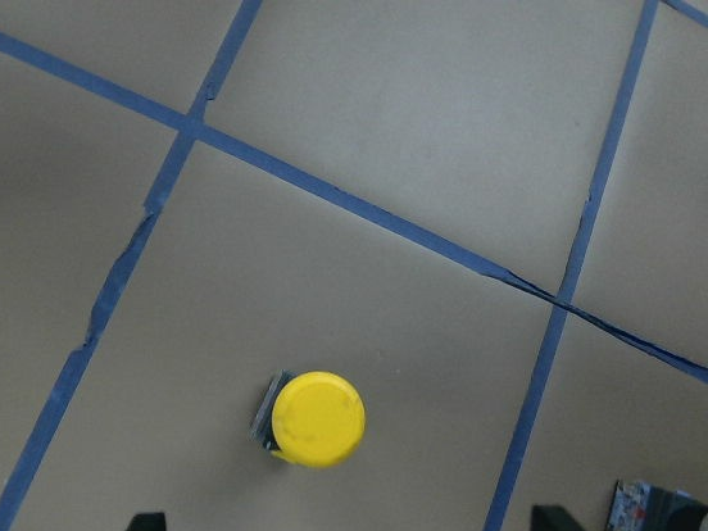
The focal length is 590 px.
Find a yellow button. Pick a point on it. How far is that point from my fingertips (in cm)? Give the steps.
Where the fingertips would meet: at (345, 526), depth ~ 16.0 cm
Yellow button: at (318, 413), depth ~ 23.9 cm
Ahead = object depth - fingertip depth = 23.9 - 16.0 = 7.9 cm
Right of the fingertips ~ -0.5 cm
Down from the fingertips ~ -1.6 cm
Straight-line distance = sqrt(ahead**2 + right**2 + down**2) = sqrt(7.9**2 + (-0.5)**2 + (-1.6)**2) = 8.1 cm
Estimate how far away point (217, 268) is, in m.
0.316
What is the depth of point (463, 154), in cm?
35.7
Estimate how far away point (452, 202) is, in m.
0.351
